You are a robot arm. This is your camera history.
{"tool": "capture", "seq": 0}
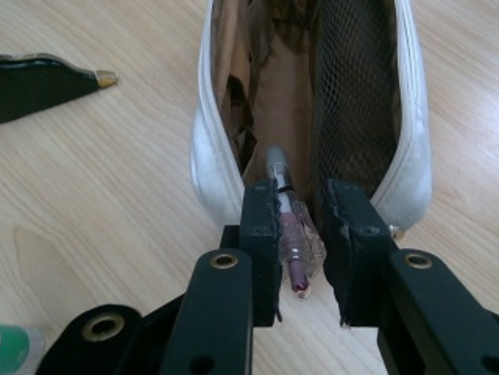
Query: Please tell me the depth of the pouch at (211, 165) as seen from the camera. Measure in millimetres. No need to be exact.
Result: around 123 mm
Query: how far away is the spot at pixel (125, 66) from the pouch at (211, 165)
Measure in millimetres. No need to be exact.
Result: around 192 mm
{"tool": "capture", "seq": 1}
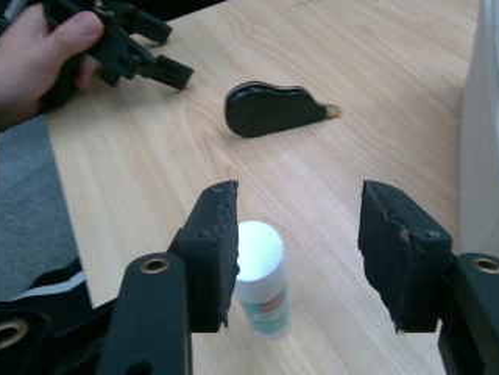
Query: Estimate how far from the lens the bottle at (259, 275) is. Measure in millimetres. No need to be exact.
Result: around 123 mm
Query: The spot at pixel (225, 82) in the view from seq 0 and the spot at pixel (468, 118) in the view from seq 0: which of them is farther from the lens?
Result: the spot at pixel (468, 118) in the view from seq 0
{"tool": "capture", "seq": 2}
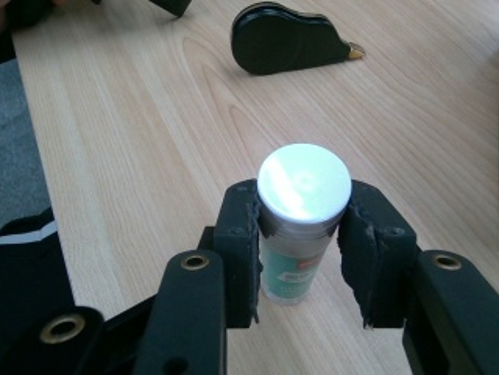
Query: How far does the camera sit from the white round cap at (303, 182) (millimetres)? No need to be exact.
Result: around 90 mm
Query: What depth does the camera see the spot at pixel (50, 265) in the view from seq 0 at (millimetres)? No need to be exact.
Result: around 204 mm
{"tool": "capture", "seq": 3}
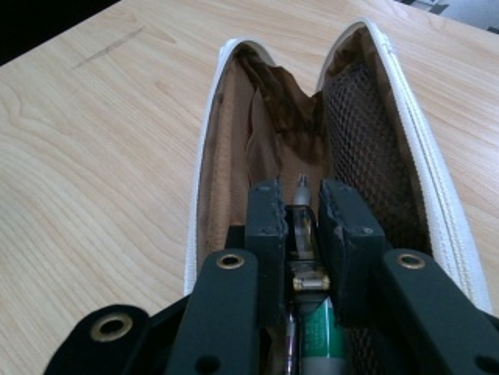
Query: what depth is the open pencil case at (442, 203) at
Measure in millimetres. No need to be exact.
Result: around 99 mm
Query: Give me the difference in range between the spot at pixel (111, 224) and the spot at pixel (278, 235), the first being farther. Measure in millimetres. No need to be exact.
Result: around 172 mm
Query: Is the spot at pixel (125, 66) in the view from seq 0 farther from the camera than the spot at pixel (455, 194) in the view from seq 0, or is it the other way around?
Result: the spot at pixel (125, 66) in the view from seq 0
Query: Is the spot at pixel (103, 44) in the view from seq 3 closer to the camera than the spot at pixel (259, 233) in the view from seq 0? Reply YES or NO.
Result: NO
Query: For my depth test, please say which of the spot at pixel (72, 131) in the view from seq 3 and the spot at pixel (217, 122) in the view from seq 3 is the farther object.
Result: the spot at pixel (72, 131) in the view from seq 3
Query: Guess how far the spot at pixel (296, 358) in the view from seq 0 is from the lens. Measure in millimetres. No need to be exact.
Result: around 183 mm
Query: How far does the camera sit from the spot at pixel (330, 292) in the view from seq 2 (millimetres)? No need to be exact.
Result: around 167 mm
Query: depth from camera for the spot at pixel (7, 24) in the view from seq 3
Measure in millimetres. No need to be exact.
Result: around 514 mm
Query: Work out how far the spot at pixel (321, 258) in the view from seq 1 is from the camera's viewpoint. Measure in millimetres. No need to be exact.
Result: around 223 mm
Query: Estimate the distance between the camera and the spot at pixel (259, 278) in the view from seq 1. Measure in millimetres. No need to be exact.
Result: around 123 mm
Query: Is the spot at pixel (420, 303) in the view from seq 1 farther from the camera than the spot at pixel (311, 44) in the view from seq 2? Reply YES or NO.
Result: NO
